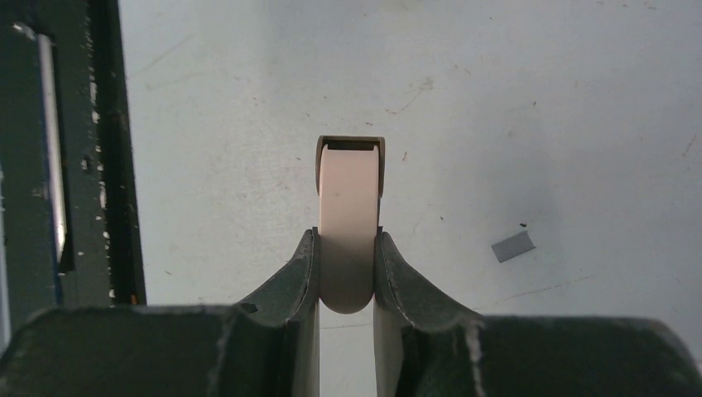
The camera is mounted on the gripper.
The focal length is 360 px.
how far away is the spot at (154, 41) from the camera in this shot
321 millimeters
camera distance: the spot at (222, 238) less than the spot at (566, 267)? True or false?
false
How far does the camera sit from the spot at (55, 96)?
343 millimeters
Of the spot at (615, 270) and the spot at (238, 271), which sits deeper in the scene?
the spot at (238, 271)
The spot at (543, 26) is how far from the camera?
250 millimeters
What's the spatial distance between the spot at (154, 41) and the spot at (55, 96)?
119 millimeters
